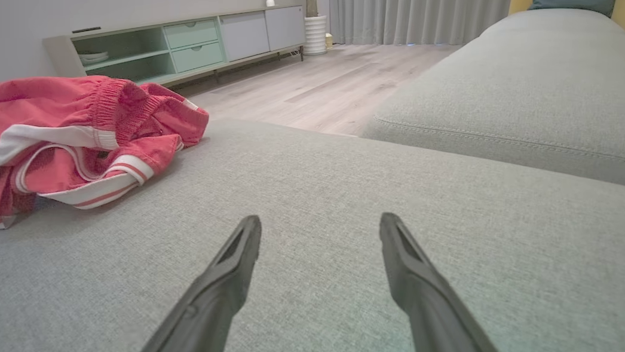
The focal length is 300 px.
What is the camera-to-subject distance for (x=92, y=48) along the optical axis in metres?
1.791

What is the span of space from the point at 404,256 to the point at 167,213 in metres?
0.209

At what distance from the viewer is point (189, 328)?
0.062 m

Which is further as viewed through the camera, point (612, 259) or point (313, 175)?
point (313, 175)

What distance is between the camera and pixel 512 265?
15.0 cm

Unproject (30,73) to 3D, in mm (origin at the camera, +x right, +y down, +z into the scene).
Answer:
(-1634, -595, 1705)

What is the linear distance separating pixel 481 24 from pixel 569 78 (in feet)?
10.183

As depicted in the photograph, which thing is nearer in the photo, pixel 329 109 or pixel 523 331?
pixel 523 331

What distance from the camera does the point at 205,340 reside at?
0.063m

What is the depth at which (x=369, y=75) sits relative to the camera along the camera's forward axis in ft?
7.421

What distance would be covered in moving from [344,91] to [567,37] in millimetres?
1241

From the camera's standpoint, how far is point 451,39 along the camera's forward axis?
3.185 meters

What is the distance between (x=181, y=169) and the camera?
0.307 metres

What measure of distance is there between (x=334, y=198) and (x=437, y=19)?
3.638 meters

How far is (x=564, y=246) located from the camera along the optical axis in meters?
0.159

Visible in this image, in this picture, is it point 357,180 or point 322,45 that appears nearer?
point 357,180

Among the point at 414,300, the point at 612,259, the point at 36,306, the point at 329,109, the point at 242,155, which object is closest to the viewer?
the point at 414,300

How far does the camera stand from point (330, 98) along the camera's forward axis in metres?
1.845

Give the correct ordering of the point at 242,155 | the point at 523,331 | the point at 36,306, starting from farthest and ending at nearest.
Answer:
the point at 242,155 > the point at 36,306 > the point at 523,331

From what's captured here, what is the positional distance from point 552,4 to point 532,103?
6.962ft

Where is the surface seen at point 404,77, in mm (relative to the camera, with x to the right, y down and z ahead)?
(654, -691, 2133)

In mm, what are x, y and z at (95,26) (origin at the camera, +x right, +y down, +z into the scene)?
(-1378, -949, 1910)

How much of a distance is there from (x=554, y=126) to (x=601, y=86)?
157 millimetres
